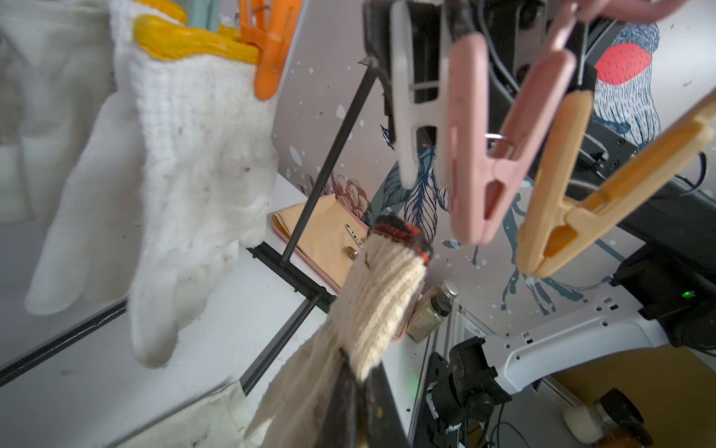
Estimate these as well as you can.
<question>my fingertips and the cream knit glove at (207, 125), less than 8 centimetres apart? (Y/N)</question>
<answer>N</answer>
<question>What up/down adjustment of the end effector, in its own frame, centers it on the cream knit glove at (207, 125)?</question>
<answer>up by 7.2 centimetres</answer>
